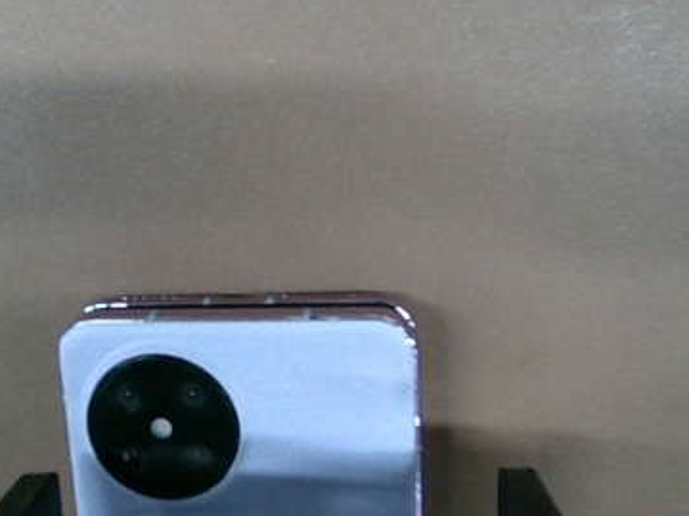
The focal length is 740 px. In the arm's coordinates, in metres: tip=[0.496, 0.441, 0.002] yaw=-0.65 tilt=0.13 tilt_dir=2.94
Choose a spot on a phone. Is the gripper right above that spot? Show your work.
Phone: at (242, 427)
Spot straight below the gripper: (281, 484)
Gap right in the picture ≈ -0.004 m
Gap up in the picture ≈ 0.021 m
Picture right, in the arm's axes = (cos(yaw), sin(yaw)) = (cos(-0.65), sin(-0.65)) = (0.796, -0.605)
Picture up, in the arm's axes = (-sin(yaw), cos(yaw)) = (0.605, 0.796)
Move = gap right · picture right + gap up · picture up = -0.004 · (0.796, -0.605) + 0.021 · (0.605, 0.796) = (0.010, 0.019) m
New position = tip + move = (0.496, 0.441) + (0.010, 0.019) = (0.506, 0.460) m
Distance to move = √(0.010² + 0.019²) = 0.021 m
Lined up (within 0.02 m)? 0.021 ≥ 0.02, so no
